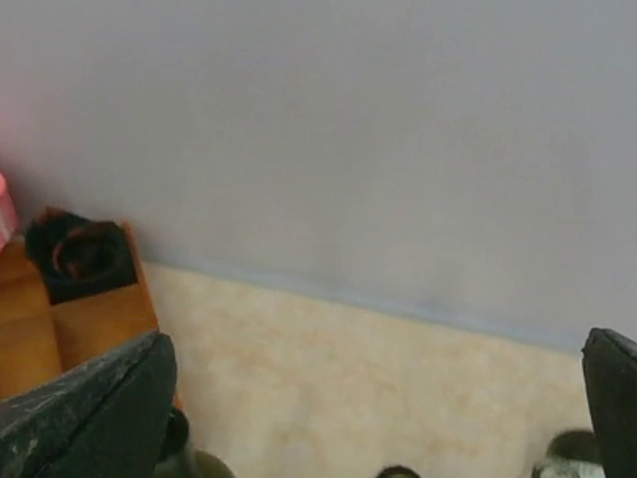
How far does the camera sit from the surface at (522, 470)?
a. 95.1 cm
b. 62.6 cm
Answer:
b. 62.6 cm
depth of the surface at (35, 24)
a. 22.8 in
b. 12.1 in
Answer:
a. 22.8 in
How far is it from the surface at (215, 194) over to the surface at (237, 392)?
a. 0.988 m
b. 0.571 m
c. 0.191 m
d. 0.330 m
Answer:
c. 0.191 m
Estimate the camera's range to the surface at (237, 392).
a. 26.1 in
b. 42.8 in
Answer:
a. 26.1 in
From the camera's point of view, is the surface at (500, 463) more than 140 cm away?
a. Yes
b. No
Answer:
b. No
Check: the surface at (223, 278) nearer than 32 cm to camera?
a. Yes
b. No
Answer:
b. No
